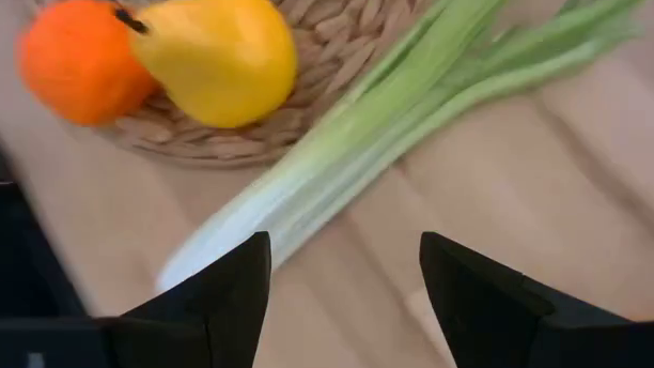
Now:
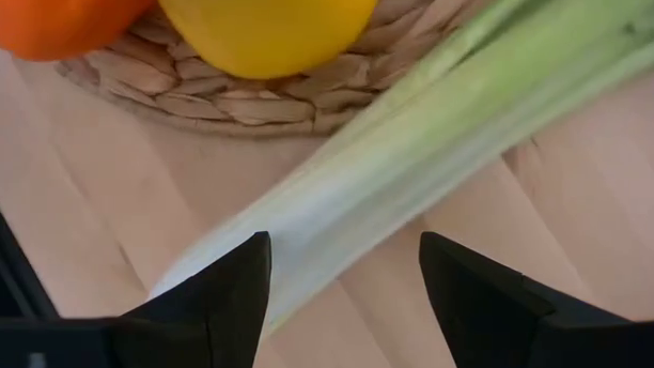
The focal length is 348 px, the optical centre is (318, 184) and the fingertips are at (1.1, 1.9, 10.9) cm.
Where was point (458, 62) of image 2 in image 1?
[346, 110]
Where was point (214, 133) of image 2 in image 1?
[202, 166]
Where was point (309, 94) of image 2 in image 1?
[263, 136]
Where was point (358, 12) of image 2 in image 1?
[284, 83]
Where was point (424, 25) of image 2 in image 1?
[334, 86]
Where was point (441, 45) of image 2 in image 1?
[340, 100]
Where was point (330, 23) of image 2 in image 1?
[265, 89]
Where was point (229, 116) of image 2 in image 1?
[212, 154]
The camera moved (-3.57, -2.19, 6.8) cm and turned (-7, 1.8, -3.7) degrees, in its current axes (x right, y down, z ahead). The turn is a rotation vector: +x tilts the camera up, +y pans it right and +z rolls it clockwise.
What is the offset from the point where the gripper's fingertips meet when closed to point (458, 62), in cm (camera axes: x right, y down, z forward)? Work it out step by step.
Same point in image 1: (346, 110)
Lens distortion: small
Corrected for the turn = (346, 110) rotated by (7, -1.8, 3.7) degrees = (342, 66)
Disparity in x = 342 - 458 = -116 px
Pixels from centre = 342 - 318 = 24 px
Depth = (focal length · move right - pixels from centre · move ahead) / disparity = (348 · (-3.57) - 24 · 6.8) / (-116) = (-1242.36 - 163.2) / (-116) = -1405.56 / (-116) = 12.1 cm
Right of the camera = (x - centre x) · depth / focal length = (458 - 318) · 12.1 / 348 = 4.9 cm
Down from the camera = (y - centre y) · depth / focal length = (62 - 184) · 12.1 / 348 = -4.2 cm
Offset = (right, down, depth) - fingertips = (4.9, -4.2, 12.1) - (1.1, 1.9, 10.9) = (3.8, -6.1, 1.2) cm
Between the fingers? no
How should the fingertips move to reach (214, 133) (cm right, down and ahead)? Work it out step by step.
Same point in image 1: (202, 166)
Lens distortion: small
Corrected for the turn = (202, 166) rotated by (7, -1.8, 3.7) degrees = (191, 114)
Disparity in x = 191 - 214 = -23 px
Pixels from centre = 191 - 318 = -127 px
Depth = (focal length · move right - pixels from centre · move ahead) / disparity = (348 · (-3.57) - (-127) · 6.8) / (-23) = (-1242.36 - (-863.6)) / (-23) = -378.76 / (-23) = 16.5 cm
Right of the camera = (x - centre x) · depth / focal length = (214 - 318) · 16.5 / 348 = -4.9 cm
Down from the camera = (y - centre y) · depth / focal length = (133 - 184) · 16.5 / 348 = -2.4 cm
Offset = (right, down, depth) - fingertips = (-4.9, -2.4, 16.5) - (1.1, 1.9, 10.9) = (-6.0, -4.3, 5.6) cm
Between the fingers? no
